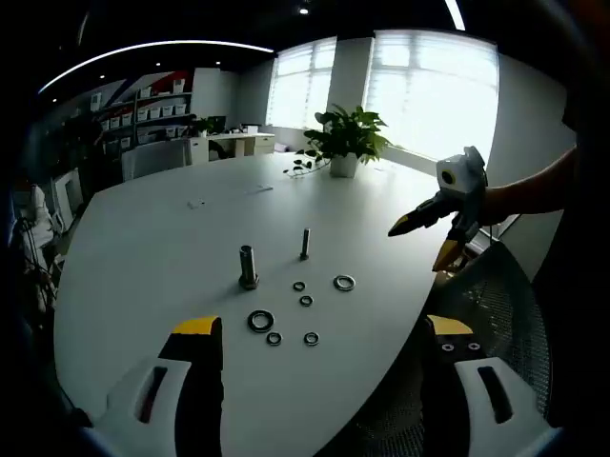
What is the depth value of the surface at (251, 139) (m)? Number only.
2.71
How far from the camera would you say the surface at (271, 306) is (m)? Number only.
0.26
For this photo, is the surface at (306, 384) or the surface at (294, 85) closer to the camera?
surface at (306, 384)
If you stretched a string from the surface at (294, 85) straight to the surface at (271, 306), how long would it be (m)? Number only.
3.96
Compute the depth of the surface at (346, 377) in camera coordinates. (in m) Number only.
0.19
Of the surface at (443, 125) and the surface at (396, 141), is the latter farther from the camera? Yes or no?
Yes
